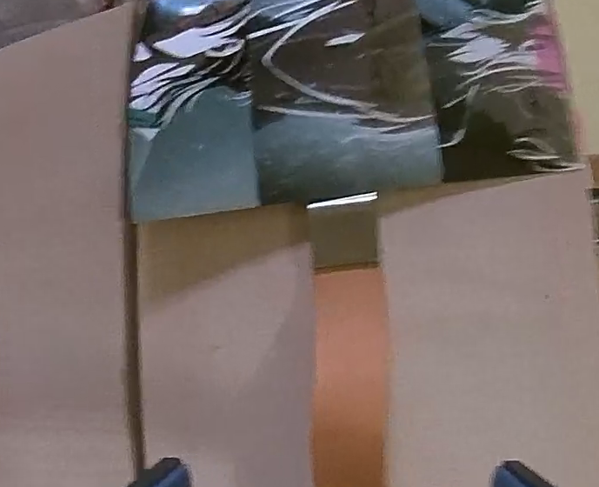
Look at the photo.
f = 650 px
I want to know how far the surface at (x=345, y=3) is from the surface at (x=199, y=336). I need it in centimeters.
12.5
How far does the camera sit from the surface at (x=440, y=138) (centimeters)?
20.0
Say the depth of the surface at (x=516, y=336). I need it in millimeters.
184
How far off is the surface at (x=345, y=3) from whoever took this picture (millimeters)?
217
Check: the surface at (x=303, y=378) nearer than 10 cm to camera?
no
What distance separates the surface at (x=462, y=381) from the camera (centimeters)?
18.5
